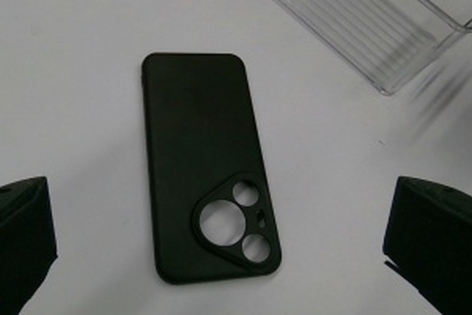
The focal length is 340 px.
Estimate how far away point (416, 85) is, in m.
0.291
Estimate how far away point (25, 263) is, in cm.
7.6
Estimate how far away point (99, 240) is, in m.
0.207
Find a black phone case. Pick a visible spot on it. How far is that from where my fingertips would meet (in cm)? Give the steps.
Where the fingertips would meet: pixel (229, 208), depth ~ 11.2 cm
Black phone case: pixel (203, 148), depth ~ 22.8 cm
Ahead = object depth - fingertip depth = 22.8 - 11.2 = 11.6 cm
Right of the fingertips ~ -0.6 cm
Down from the fingertips ~ -3.3 cm
Total distance = sqrt(ahead**2 + right**2 + down**2) = sqrt(11.6**2 + (-0.6)**2 + (-3.3)**2) = 12.1 cm
